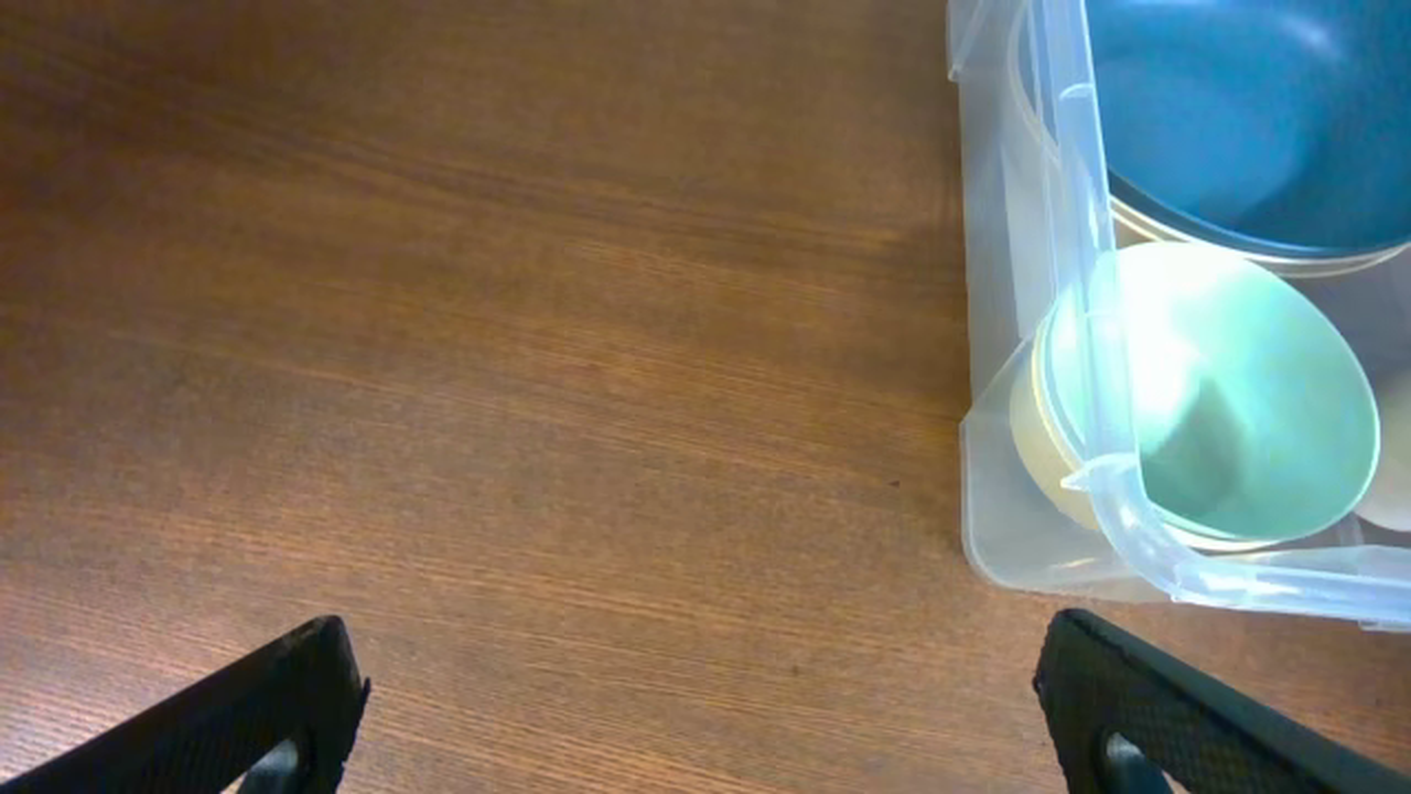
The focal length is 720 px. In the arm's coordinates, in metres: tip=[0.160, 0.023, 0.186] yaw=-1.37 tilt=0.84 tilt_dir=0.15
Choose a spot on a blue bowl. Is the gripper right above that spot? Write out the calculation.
Blue bowl: at (1251, 87)
Spot straight below the gripper: (674, 674)
Error right in the picture ≈ 0.296 m
Error up in the picture ≈ 0.288 m
Picture right, in the arm's axes = (cos(yaw), sin(yaw)) = (cos(-1.37), sin(-1.37)) = (0.199, -0.980)
Picture up, in the arm's axes = (-sin(yaw), cos(yaw)) = (0.980, 0.199)
Move = error right · picture right + error up · picture up = 0.296 · (0.199, -0.980) + 0.288 · (0.980, 0.199) = (0.341, -0.233) m
New position = tip + move = (0.160, 0.023) + (0.341, -0.233) = (0.501, -0.210) m
Length of the move = √(0.341² + (-0.233)²) = 0.413 m
Lined up (within 0.02 m)? 0.413 ≥ 0.02, so no
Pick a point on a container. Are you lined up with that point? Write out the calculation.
Container: at (1030, 537)
Spot straight below the gripper: (674, 674)
Error right in the picture ≈ 0.142 m
Error up in the picture ≈ 0.052 m
Picture right, in the arm's axes = (cos(yaw), sin(yaw)) = (cos(-1.37), sin(-1.37)) = (0.199, -0.980)
Picture up, in the arm's axes = (-sin(yaw), cos(yaw)) = (0.980, 0.199)
Move = error right · picture right + error up · picture up = 0.142 · (0.199, -0.980) + 0.052 · (0.980, 0.199) = (0.079, -0.129) m
New position = tip + move = (0.160, 0.023) + (0.079, -0.129) = (0.239, -0.106) m
Length of the move = √(0.079² + (-0.129)²) = 0.151 m
Lined up (within 0.02 m)? 0.151 ≥ 0.02, so no
